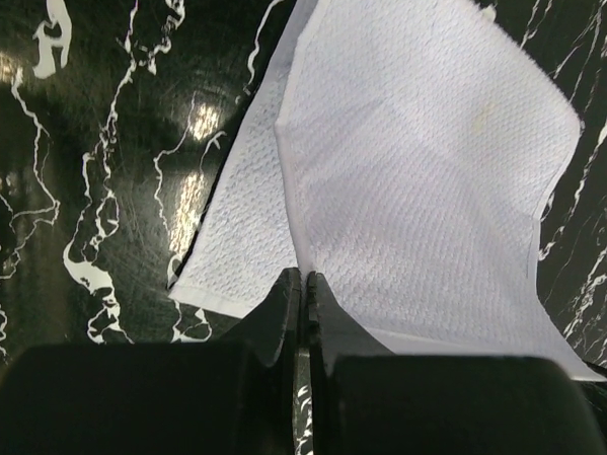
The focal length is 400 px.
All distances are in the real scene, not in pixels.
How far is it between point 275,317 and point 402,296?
124 millimetres

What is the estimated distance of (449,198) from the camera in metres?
0.258

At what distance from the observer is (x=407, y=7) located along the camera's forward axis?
229mm

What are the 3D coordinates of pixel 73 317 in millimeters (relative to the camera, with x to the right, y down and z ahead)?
(-132, 52, 227)

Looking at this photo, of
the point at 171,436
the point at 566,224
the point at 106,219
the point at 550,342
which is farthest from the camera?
the point at 566,224

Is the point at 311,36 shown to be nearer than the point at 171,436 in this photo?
No

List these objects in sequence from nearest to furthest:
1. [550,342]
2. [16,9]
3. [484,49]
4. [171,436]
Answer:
[171,436], [16,9], [550,342], [484,49]

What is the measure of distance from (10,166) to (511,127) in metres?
0.310

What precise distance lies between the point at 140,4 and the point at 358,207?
147 mm

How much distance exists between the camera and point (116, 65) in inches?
7.45

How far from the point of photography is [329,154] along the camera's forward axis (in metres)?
0.231

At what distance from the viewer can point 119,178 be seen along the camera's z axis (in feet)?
0.686

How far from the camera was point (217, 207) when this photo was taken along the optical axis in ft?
0.775

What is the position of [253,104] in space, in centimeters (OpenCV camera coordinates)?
(-2.8, -6.9, 22.2)

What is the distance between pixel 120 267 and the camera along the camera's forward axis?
22.7cm

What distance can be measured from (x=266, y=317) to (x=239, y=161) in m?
0.152

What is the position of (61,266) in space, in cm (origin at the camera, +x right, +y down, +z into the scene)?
(-13.1, 2.1, 21.4)

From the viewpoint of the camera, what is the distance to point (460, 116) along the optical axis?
26.7cm

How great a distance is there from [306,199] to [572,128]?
242 millimetres

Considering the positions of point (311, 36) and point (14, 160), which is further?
point (311, 36)

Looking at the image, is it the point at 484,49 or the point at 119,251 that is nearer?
the point at 119,251

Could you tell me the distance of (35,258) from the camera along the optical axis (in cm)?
20.8

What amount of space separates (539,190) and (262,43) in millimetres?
241
